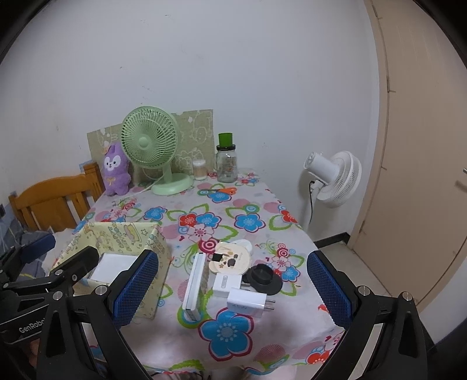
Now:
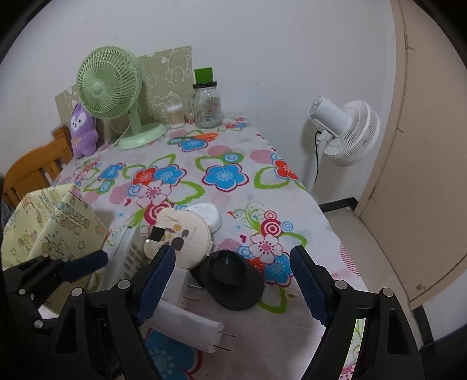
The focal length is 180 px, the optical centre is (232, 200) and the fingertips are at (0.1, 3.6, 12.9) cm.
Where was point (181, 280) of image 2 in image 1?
[239, 279]
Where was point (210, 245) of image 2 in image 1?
[250, 262]
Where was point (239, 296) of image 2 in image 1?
[270, 287]
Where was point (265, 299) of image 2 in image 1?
[284, 289]
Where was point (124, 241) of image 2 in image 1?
[199, 261]
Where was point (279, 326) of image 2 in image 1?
[293, 302]
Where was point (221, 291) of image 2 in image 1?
[260, 285]
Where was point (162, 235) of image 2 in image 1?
[220, 258]
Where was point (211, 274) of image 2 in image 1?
[253, 277]
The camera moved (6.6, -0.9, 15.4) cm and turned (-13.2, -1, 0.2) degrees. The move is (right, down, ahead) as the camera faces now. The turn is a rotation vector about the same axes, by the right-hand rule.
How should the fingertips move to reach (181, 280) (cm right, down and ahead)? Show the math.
Match in image 1: (239, 279)
Lens distortion: too large to triangulate
Estimated depth ≈ 15.4 cm
Right of the camera ≈ -4.8 cm
Down from the camera ≈ 7.6 cm
From the fingertips = (right, down, depth) − fingertips = (-4.8, 7.6, 15.4) − (0.1, 3.6, 12.9) = (-4.9, 4.0, 2.5) cm
Between the fingers? no
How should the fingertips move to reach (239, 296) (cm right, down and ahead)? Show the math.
Match in image 1: (270, 287)
Lens distortion: too large to triangulate
Estimated depth ≈ 15.6 cm
Right of the camera ≈ 0.7 cm
Down from the camera ≈ 9.3 cm
From the fingertips = (right, down, depth) − fingertips = (0.7, 9.3, 15.6) − (0.1, 3.6, 12.9) = (0.6, 5.7, 2.7) cm
Between the fingers? no
